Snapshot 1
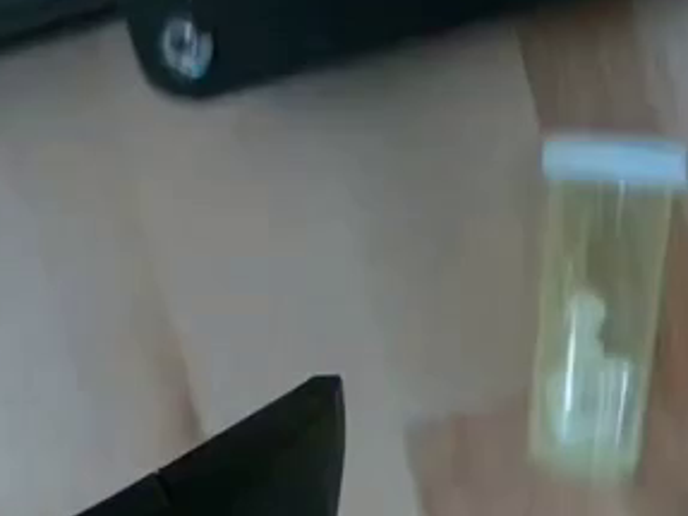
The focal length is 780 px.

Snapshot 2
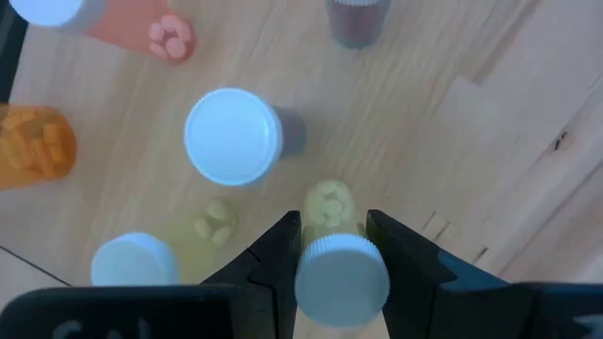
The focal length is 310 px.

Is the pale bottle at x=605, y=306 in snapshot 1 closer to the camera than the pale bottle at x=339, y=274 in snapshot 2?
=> no
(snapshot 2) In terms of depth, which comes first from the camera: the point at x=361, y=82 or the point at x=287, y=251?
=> point at x=287, y=251
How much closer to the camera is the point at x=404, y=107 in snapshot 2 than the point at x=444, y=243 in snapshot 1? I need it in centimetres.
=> 3.5
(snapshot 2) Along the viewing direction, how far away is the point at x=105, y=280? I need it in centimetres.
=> 9.0
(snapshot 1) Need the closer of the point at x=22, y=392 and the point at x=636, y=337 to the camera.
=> point at x=636, y=337
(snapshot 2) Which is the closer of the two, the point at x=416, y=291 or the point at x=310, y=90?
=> point at x=416, y=291
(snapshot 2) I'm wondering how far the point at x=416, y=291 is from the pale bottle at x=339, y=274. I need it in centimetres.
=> 1.8
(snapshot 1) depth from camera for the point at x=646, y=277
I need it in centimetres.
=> 15.4
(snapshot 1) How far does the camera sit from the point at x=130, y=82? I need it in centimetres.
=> 17.8
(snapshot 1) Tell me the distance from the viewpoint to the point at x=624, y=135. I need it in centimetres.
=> 15.3
